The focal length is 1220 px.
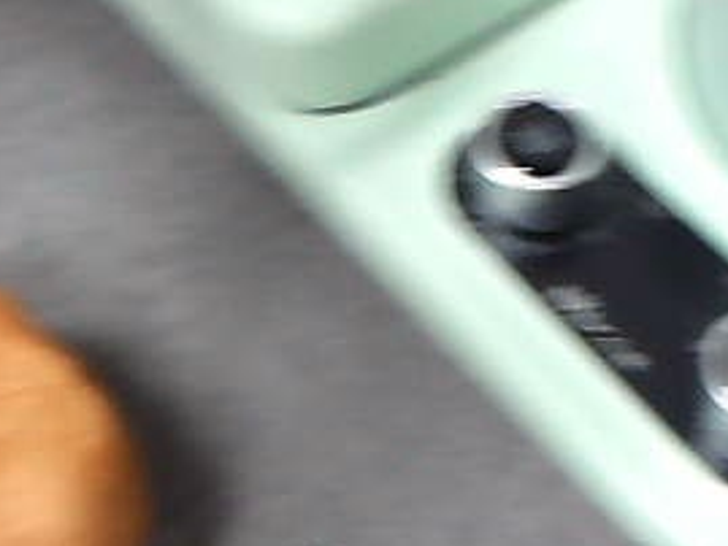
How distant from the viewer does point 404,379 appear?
0.36m

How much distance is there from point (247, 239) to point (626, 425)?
0.501 ft

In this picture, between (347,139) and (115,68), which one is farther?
(115,68)

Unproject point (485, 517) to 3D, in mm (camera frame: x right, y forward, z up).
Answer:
(33, 339, -68)

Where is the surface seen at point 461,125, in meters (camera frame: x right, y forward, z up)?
(0.027, 0.342, 0.041)

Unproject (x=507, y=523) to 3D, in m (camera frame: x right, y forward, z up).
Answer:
(0.039, 0.337, -0.070)

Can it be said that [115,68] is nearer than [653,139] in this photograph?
No

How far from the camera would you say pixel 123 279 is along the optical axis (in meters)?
0.39

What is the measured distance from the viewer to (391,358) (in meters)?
0.37

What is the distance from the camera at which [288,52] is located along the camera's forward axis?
33.1cm

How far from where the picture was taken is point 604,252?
0.32 m

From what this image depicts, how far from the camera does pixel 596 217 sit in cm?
32.2

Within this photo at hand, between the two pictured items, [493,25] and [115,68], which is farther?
[115,68]

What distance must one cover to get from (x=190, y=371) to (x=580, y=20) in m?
0.15

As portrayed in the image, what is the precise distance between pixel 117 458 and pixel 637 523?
12.8 cm

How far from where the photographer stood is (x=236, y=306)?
15.06 inches

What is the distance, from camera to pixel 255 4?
1.087ft

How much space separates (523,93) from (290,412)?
11.4cm

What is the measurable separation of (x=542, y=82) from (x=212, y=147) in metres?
0.12

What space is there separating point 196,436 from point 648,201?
14.4 centimetres

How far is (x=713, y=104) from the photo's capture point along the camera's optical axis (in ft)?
1.07
